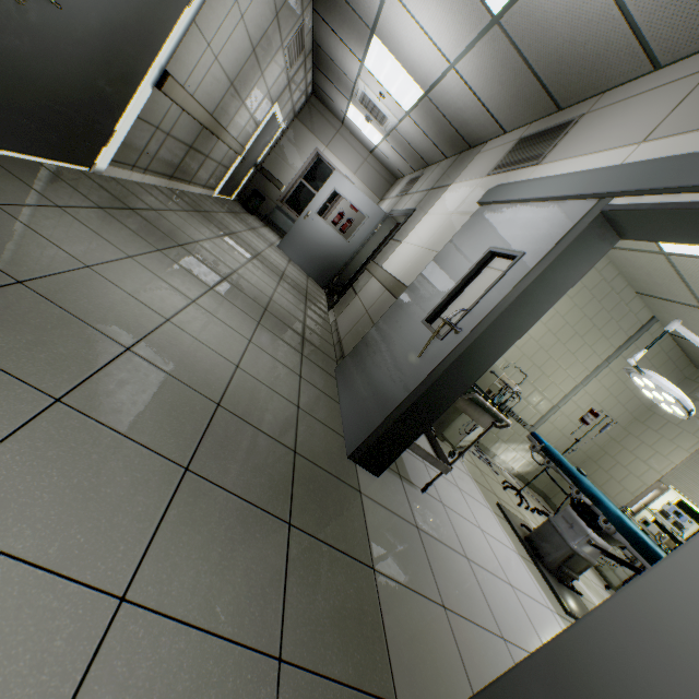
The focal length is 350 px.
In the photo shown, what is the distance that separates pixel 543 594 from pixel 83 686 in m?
3.31

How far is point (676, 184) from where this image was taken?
1.47 meters

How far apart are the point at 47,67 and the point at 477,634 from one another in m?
4.16

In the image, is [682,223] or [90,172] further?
[90,172]

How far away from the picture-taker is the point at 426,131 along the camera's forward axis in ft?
19.0

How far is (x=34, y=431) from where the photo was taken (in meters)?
1.08

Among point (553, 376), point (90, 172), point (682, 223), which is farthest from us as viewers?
point (553, 376)

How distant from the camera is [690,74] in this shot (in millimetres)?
2072

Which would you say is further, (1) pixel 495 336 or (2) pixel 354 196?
(2) pixel 354 196

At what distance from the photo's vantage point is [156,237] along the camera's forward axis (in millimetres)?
3113

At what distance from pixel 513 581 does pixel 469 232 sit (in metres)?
2.85

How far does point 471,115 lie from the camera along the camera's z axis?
4.45 m

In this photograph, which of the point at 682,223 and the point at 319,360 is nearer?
the point at 682,223

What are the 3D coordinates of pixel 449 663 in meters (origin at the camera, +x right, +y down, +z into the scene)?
(0.44, 1.38, 1.53)

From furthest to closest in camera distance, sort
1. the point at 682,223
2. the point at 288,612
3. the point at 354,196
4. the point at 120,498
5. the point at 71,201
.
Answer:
the point at 354,196, the point at 71,201, the point at 682,223, the point at 288,612, the point at 120,498

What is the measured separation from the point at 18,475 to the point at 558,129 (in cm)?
416

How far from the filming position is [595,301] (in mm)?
5133

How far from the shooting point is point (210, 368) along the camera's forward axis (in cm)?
205

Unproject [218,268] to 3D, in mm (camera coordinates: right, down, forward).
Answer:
(-1375, -857, 3682)

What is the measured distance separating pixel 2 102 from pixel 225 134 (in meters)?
3.85

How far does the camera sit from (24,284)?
5.05 feet

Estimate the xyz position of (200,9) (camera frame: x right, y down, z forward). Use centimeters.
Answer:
(-129, -295, 303)

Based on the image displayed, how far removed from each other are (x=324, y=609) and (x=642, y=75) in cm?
384
